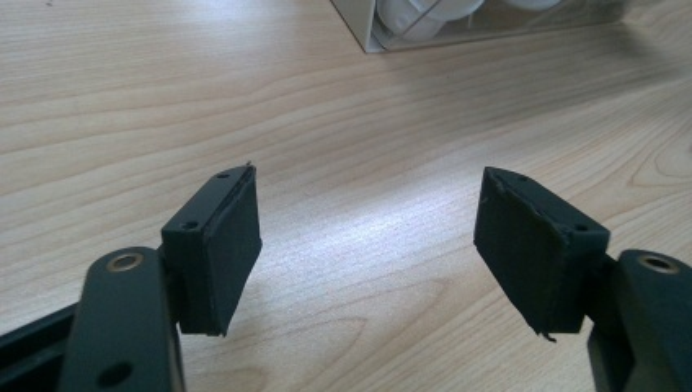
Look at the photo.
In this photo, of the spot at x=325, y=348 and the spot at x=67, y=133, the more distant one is the spot at x=67, y=133.
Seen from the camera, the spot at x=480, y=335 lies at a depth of 13.6 centimeters.
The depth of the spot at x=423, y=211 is 16.2 centimeters.
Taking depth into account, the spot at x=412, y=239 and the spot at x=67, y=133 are 15.2 centimeters apart.
